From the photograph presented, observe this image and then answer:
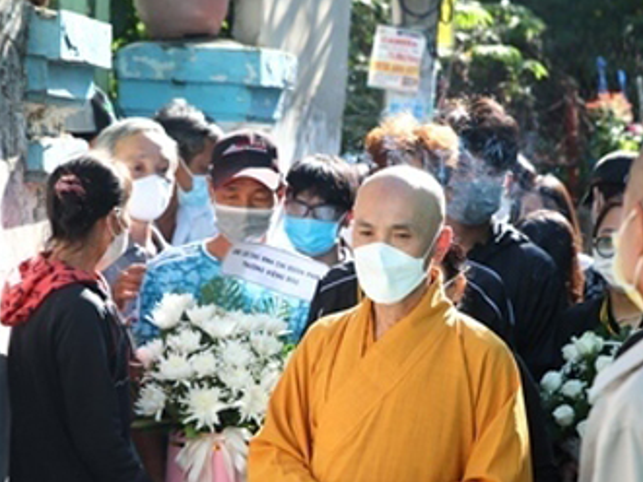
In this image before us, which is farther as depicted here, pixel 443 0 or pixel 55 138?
pixel 443 0

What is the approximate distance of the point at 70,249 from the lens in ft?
16.9

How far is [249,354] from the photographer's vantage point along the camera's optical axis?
5190mm

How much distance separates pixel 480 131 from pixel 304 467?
2.11 m

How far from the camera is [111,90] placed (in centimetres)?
893

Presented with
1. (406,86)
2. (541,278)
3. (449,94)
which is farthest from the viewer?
(449,94)

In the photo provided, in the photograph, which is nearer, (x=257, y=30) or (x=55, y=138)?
(x=55, y=138)

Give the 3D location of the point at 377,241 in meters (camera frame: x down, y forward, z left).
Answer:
(0.00, 4.46, -0.16)

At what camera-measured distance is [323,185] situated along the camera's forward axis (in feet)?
20.0

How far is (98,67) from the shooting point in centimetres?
633

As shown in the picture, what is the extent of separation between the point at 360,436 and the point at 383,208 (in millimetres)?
644

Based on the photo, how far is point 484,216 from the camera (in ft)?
18.8

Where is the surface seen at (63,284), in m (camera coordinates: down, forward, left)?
(0.14, 5.07, 0.82)

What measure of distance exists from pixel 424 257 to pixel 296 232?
5.52ft

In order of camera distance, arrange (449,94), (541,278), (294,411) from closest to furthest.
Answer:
(294,411)
(541,278)
(449,94)

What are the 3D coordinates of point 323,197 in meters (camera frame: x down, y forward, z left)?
(-0.17, 6.12, -0.01)

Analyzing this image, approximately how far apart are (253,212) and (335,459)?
161 centimetres

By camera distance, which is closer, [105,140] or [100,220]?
[100,220]

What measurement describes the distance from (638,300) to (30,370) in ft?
8.58

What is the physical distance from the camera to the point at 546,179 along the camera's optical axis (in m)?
7.78

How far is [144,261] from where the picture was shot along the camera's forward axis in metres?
6.17

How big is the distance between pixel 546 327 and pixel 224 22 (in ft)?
13.5

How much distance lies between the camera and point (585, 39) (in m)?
21.1
